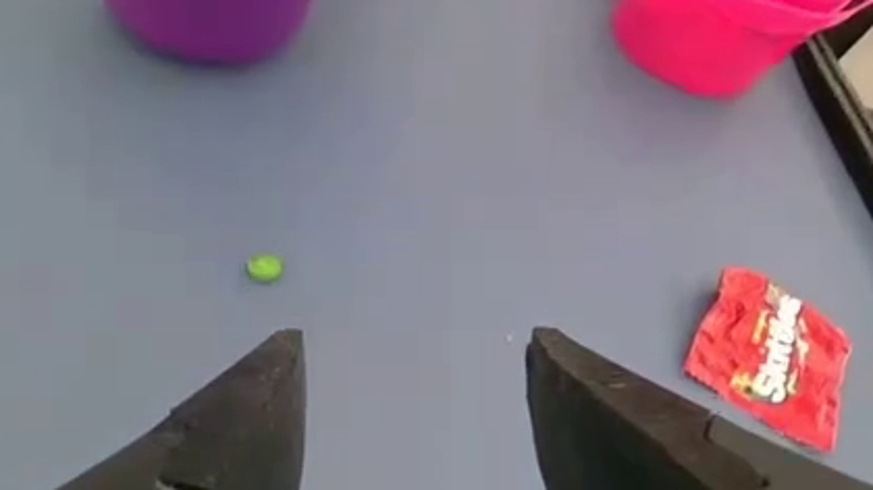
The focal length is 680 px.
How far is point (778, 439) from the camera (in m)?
0.32
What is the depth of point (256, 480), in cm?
7.3
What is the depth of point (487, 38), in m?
0.44
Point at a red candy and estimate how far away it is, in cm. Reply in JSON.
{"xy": [770, 354], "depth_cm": 32.9}
